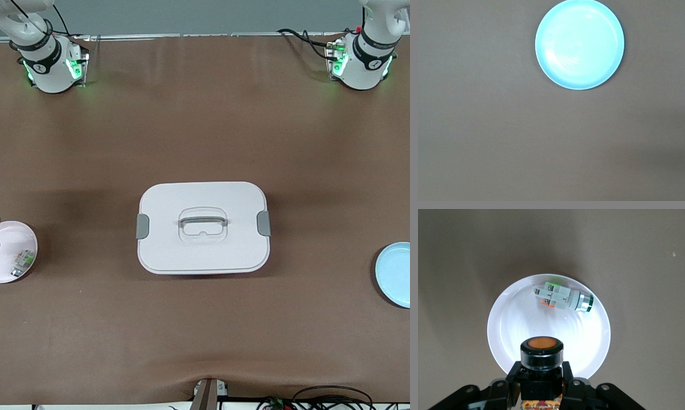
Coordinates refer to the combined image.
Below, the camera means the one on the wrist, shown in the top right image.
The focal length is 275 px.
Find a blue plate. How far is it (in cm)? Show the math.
Pixel: (579, 42)
Edges: (534, 44), (624, 44)
Size in pixels = 624 - 534 = 90 px
Physical size: about 18.7 cm
Depth = focal length * physical size / size in pixels = 275 * 18.7 / 90 = 57.1 cm
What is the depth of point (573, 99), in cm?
60.2
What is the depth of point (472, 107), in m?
0.628
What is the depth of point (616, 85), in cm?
58.9
